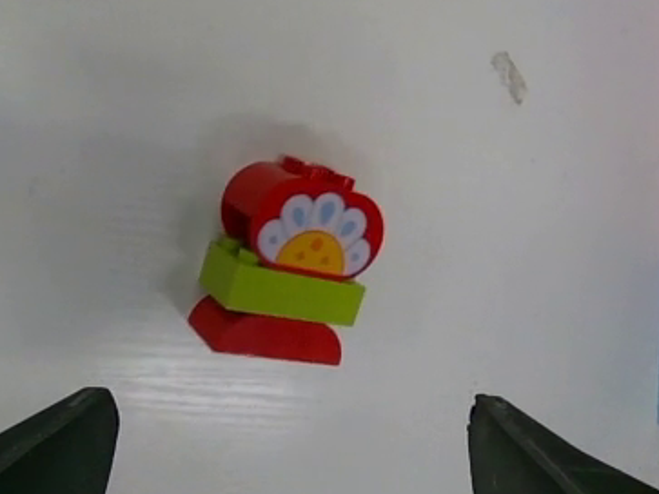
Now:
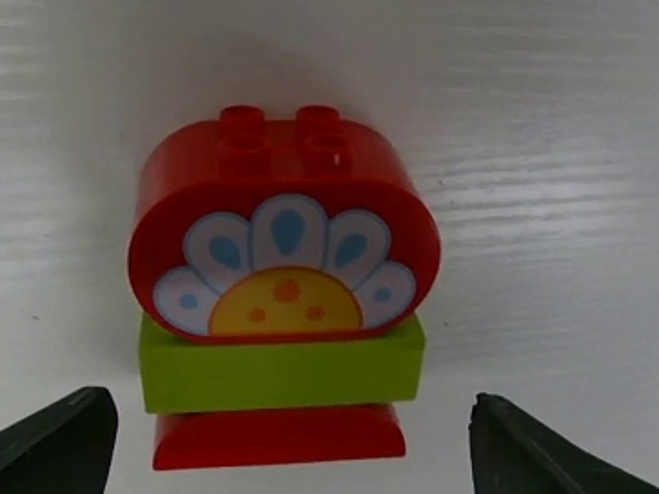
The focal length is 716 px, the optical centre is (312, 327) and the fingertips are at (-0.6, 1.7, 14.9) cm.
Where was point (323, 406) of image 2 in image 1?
[309, 322]
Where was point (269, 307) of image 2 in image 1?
[306, 252]
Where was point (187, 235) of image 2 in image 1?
[286, 202]
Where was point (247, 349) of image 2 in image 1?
[289, 275]
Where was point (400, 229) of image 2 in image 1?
[371, 222]
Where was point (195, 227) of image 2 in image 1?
[290, 199]
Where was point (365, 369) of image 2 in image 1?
[336, 300]
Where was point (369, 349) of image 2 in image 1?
[341, 288]
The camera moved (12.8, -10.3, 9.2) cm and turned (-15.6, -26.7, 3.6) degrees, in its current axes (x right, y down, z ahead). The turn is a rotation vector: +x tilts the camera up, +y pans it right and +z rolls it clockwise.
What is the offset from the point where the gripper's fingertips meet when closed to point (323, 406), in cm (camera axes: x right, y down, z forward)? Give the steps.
Same point in image 1: (309, 322)
Lens distortion: small
Corrected for the turn = (309, 322) rotated by (15.6, 26.7, -3.6) degrees = (671, 93)
Parallax in x = 671 - 323 = 348 px
Pixels from centre = 671 - 312 = 359 px
Depth = (focal length * move right - pixels from centre * move ahead) / parallax = (716 * 12.8 - 359 * 9.2) / 348 = (9164.8 - 3302.8) / 348 = 5862 / 348 = 16.8 cm
Right of the camera = (x - centre x) * depth / focal length = (323 - 312) * 16.8 / 716 = 0.3 cm
Down from the camera = (y - centre y) * depth / focal length = (406 - 327) * 16.8 / 716 = 1.9 cm
Offset = (right, down, depth) - fingertips = (0.3, 1.9, 16.8) - (-0.6, 1.7, 14.9) = (0.9, 0.2, 1.9) cm
Between the fingers? maybe
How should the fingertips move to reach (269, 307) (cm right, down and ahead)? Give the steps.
Same point in image 1: (306, 252)
Lens distortion: small
Corrected for the turn = (306, 252) rotated by (15.6, 26.7, -3.6) degrees = (667, 7)
Parallax in x = 667 - 269 = 398 px
Pixels from centre = 667 - 312 = 355 px
Depth = (focal length * move right - pixels from centre * move ahead) / parallax = (716 * 12.8 - 355 * 9.2) / 398 = (9164.8 - 3266) / 398 = 5898.8 / 398 = 14.8 cm
Right of the camera = (x - centre x) * depth / focal length = (269 - 312) * 14.8 / 716 = -0.9 cm
Down from the camera = (y - centre y) * depth / focal length = (307 - 327) * 14.8 / 716 = -0.4 cm
Offset = (right, down, depth) - fingertips = (-0.9, -0.4, 14.8) - (-0.6, 1.7, 14.9) = (-0.3, -2.1, -0.1) cm
Between the fingers? no
